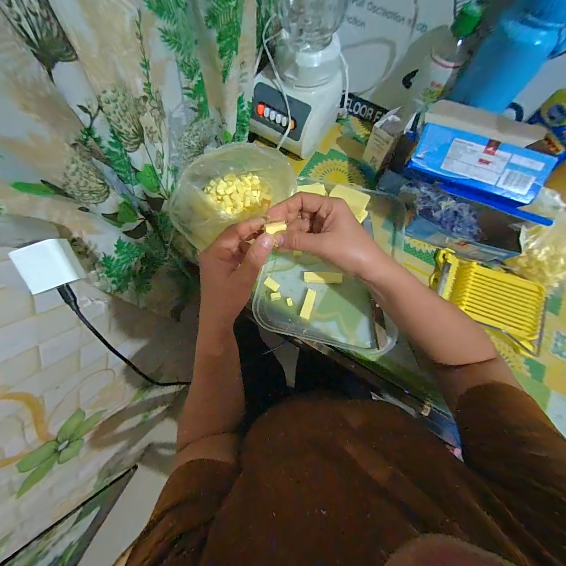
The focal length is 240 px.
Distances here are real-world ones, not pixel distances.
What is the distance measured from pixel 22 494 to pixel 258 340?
1.637 ft

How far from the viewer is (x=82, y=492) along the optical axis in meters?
0.646

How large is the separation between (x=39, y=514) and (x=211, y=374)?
0.602 metres

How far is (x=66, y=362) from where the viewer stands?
1.235 feet

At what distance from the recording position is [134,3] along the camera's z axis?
20.7 cm

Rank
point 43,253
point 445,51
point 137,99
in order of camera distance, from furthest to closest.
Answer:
point 445,51, point 137,99, point 43,253

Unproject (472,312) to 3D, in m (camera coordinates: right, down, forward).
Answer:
(0.317, 0.050, 0.405)

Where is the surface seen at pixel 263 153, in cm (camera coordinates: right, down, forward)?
(-2.8, -18.5, 34.7)

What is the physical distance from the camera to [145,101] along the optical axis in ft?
0.828

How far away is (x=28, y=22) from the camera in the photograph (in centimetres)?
14.5

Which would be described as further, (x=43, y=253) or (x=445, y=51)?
(x=445, y=51)

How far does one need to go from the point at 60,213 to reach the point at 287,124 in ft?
1.236

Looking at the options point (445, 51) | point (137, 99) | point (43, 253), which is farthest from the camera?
point (445, 51)

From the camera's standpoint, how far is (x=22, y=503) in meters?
0.443

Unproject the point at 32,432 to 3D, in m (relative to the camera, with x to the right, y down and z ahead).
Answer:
(-0.399, 0.239, 0.386)

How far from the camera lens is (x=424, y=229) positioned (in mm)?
437

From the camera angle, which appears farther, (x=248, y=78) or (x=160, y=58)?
(x=248, y=78)

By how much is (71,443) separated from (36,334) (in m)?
0.336

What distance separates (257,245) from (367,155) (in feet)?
1.177

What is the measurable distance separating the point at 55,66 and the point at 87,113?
0.032 meters

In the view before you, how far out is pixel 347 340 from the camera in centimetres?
40.5

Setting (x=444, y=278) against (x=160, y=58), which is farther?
(x=444, y=278)

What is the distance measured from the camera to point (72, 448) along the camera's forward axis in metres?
0.502
